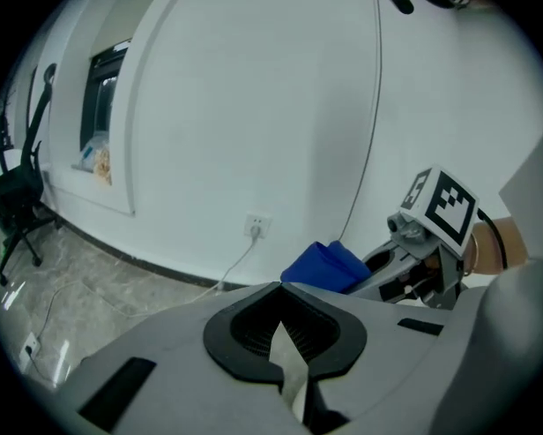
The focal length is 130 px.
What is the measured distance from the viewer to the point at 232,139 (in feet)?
1.11

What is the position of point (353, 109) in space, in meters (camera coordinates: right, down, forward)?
(0.250, -0.333, 0.301)

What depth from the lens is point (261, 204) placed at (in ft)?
1.44

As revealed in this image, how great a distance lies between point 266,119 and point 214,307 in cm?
40.7

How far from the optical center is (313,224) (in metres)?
0.49

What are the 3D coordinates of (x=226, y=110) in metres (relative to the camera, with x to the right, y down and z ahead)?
(-0.123, -0.290, 0.298)

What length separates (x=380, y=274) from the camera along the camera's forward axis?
11.1 centimetres

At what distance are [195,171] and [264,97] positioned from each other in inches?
11.59

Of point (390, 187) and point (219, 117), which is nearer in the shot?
point (219, 117)

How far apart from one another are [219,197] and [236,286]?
44.2 centimetres

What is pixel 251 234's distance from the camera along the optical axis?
19.31 inches

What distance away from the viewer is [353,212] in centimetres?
48.2

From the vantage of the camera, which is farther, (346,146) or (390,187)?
(390,187)

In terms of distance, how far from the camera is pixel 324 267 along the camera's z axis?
5.34 inches

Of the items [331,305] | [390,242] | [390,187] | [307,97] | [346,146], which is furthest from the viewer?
[390,187]

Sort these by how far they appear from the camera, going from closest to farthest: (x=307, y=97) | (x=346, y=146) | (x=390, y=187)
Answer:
(x=307, y=97) → (x=346, y=146) → (x=390, y=187)

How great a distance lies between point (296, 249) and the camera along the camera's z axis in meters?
0.54

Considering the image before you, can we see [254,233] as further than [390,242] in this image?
Yes

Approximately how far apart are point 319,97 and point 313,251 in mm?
414

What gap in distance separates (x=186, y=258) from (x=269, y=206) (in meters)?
0.44

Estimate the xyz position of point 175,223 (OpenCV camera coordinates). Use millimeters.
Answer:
(-362, 23, 445)

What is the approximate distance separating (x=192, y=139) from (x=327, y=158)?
1.342ft

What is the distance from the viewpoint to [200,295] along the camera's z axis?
55.7cm
